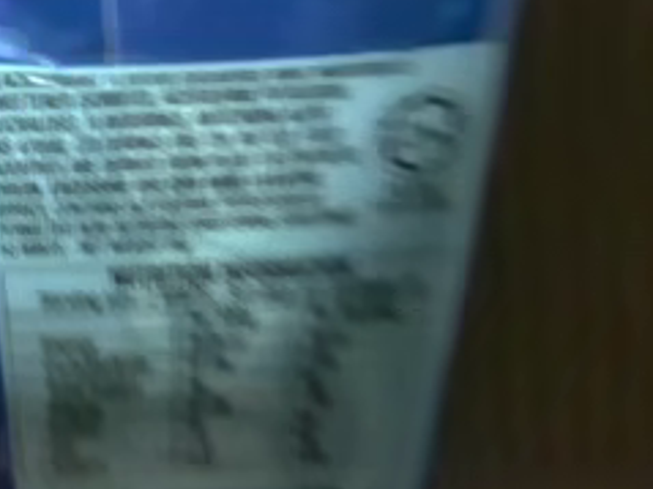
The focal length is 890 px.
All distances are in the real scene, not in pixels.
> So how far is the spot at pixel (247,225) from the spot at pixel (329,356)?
1.4 cm
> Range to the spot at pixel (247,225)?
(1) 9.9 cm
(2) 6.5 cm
2
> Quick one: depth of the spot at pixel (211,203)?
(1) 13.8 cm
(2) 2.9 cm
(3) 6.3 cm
3
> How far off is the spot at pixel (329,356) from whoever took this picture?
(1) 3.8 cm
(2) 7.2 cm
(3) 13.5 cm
2
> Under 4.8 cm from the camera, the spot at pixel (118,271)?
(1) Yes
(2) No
2
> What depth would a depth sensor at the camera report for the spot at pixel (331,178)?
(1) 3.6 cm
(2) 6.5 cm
2
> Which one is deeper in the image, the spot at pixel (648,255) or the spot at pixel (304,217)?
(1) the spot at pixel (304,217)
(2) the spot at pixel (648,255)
2
